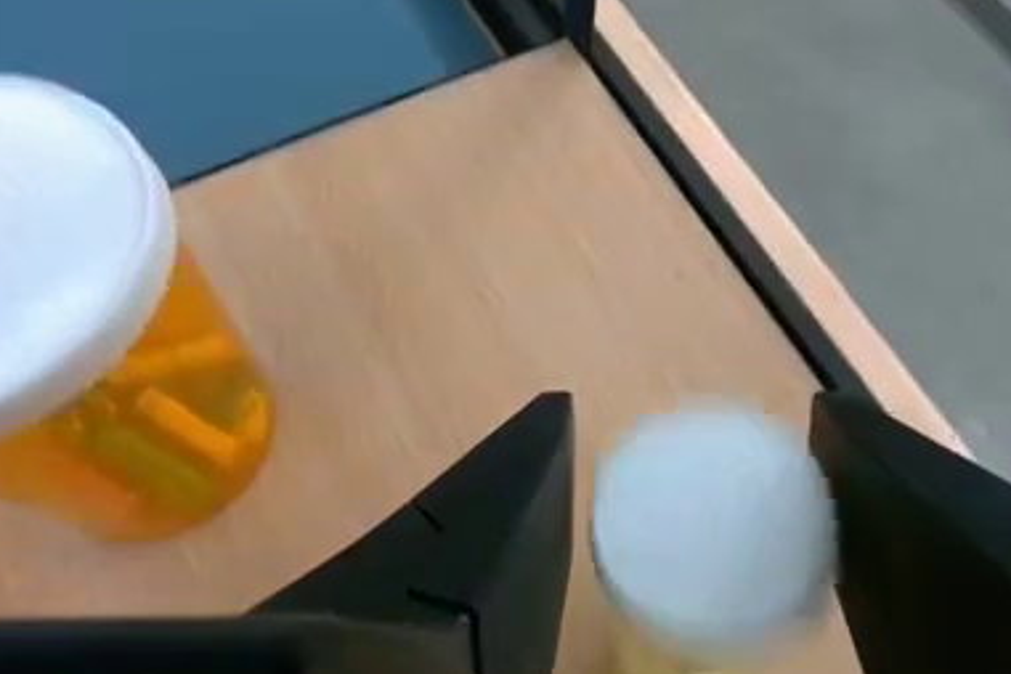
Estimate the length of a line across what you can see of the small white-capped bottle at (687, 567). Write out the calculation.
True size: about 2.5 cm
Opposite edges: (604, 584), (838, 537)
Size in pixels = sqrt((838 - 604)^2 + (584 - 537)^2) = 239 px
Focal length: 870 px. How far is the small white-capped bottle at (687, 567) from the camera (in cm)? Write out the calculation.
Depth = focal length * true size / size in pixels = 870 * 2.5 / 239 = 9.1 cm
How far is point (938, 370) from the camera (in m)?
1.176
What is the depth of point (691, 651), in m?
0.088
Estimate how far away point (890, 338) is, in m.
1.190
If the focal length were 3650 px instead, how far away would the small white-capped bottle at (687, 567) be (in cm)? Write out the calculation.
Depth = focal length * true size / size in pixels = 3650 * 2.5 / 239 = 38.2 cm
